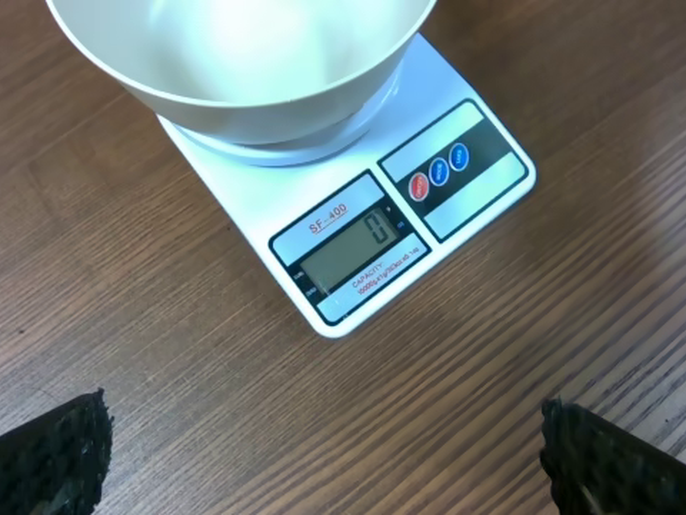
<question>Could you tell me how far to the left or right the display at (369, 235) is from the fingers?</question>
<answer>0.018 m right</answer>
<question>Could you tell me how far to the left or right the scale at (356, 200) is from the fingers?</question>
<answer>0.011 m right</answer>
<question>How much reach is still needed along the approach axis to get level with the scale at (356, 200)?</question>
<answer>0.164 m</answer>
<question>How far does the arm still need to advance before the fingertips are even with the display at (369, 235)?</question>
<answer>0.154 m</answer>
